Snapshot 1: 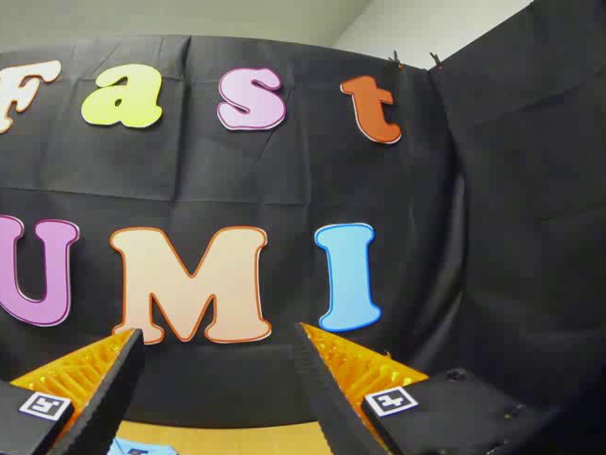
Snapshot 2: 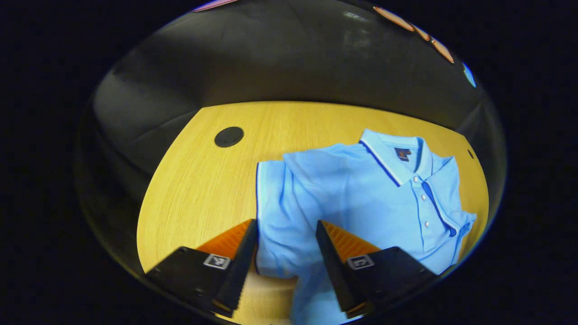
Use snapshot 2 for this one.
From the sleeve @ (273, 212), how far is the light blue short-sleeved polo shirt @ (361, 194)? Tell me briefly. Just about 11 centimeters.
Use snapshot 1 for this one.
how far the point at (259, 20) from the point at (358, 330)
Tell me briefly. Close to 369 centimeters.
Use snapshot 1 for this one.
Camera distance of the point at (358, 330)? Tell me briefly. 72 centimeters from the camera.
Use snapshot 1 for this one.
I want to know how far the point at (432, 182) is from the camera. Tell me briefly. Somewhere near 96 centimeters.
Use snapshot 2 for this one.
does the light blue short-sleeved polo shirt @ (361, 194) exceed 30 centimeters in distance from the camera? No.
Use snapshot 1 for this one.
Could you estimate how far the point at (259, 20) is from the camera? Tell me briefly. 274 centimeters.
